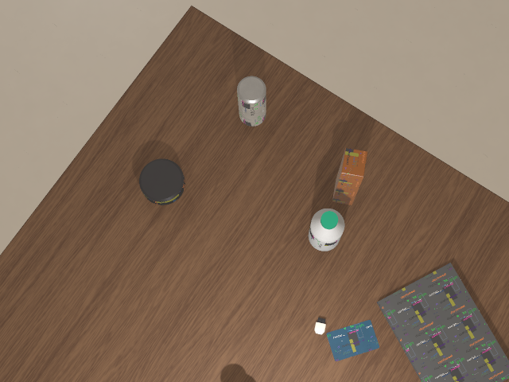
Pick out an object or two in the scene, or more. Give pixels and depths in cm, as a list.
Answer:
- box [349, 176]: 138.3 cm
- bottle [326, 229]: 143.0 cm

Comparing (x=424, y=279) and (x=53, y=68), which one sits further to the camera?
(x=53, y=68)

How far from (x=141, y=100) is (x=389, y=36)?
39.11 inches

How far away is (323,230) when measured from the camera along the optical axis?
1434mm

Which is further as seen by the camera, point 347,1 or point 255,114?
point 347,1

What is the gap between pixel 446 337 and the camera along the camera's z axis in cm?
148.5

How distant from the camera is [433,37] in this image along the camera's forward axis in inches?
92.72

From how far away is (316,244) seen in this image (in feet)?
4.953

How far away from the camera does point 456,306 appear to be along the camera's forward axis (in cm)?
149.9

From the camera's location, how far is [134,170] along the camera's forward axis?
1.588 m

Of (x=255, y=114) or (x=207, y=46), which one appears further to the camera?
(x=207, y=46)

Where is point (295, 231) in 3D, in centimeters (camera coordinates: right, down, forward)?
(7.8, 7.6, 155.2)

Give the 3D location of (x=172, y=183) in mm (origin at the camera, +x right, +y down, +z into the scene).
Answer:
(-154, -14, 1544)

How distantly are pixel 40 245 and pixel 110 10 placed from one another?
1050 mm

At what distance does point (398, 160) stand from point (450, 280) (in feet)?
0.825

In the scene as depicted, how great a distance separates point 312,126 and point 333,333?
403 millimetres

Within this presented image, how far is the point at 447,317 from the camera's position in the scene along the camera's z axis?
4.901ft

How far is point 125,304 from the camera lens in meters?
1.521
